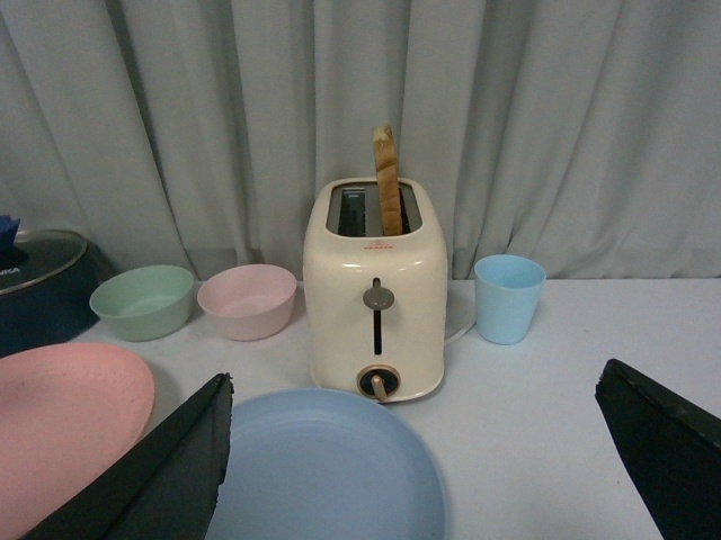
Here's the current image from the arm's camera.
Operator: Held at the same distance in front of a wrist camera, which would block less of the view, the blue cup or the toaster?
[A] the toaster
[B] the blue cup
Robot: B
Operator: Drawing a vertical divider line midway between the toaster and the blue cup, which side of it is the toaster on, right or left?
[A] right
[B] left
Robot: B
Operator: To set a sponge in the opposite half of the image from the blue cup, should the robot put it in the right or left half?
[A] left
[B] right
Robot: A
